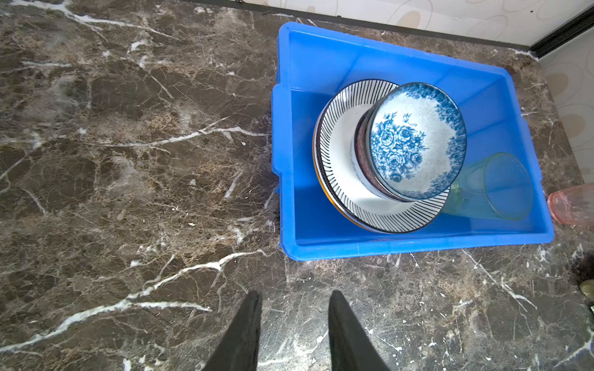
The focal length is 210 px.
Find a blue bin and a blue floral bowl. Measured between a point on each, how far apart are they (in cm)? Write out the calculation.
Blue bin: at (324, 58), depth ≈ 27.3 cm
Blue floral bowl: at (411, 130), depth ≈ 26.5 cm
Difference in the image plane ≈ 14.2 cm
Depth difference = 27.3 − 26.5 = 0.8 cm
Total distance = √(difference in the image plane² + depth difference²) = √(14.2² + 0.8²) = 14.2 cm
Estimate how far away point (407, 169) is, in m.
0.265
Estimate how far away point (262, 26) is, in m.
0.345
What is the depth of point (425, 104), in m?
0.239
